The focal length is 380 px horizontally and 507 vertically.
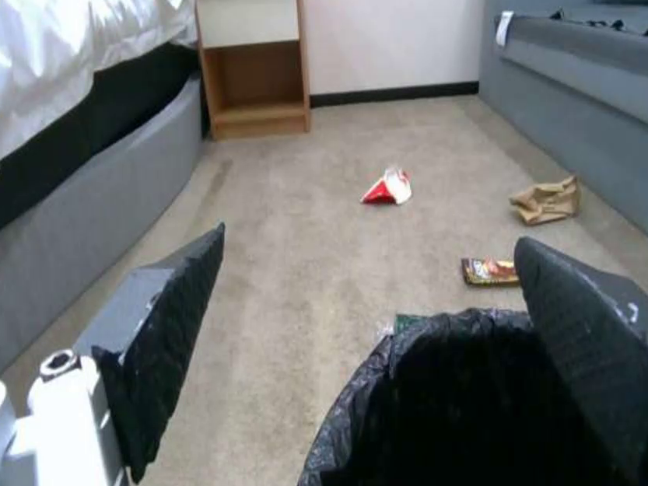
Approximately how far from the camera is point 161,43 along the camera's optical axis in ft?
3.812

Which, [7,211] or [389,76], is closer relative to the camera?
[7,211]

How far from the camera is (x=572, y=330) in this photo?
0.313 feet

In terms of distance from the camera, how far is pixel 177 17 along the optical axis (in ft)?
3.863

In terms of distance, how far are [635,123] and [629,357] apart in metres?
0.997

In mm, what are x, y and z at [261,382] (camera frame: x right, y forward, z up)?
(-100, 619, -171)

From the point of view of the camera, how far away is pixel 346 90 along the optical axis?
5.967 feet

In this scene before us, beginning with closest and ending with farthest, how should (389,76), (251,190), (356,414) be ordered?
(356,414) < (251,190) < (389,76)

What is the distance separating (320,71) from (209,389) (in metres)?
1.418

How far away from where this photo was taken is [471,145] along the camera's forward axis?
52.13 inches

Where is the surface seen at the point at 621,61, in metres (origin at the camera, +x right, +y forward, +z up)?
(0.690, 0.847, 0.316)

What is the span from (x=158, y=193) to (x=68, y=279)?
331mm

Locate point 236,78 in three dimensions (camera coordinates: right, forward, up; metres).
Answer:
(-0.394, 1.731, 0.555)

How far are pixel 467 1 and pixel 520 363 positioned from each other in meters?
1.757

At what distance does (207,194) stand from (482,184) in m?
0.827

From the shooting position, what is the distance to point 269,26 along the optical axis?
141.6 centimetres

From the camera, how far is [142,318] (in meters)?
0.094

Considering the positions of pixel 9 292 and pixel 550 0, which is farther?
pixel 550 0

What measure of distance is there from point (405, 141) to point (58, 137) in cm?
106.1

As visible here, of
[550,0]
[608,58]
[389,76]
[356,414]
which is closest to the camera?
[356,414]

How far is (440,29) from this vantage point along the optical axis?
1729 mm

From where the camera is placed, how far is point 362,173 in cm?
121.9

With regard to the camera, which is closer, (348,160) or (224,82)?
(348,160)
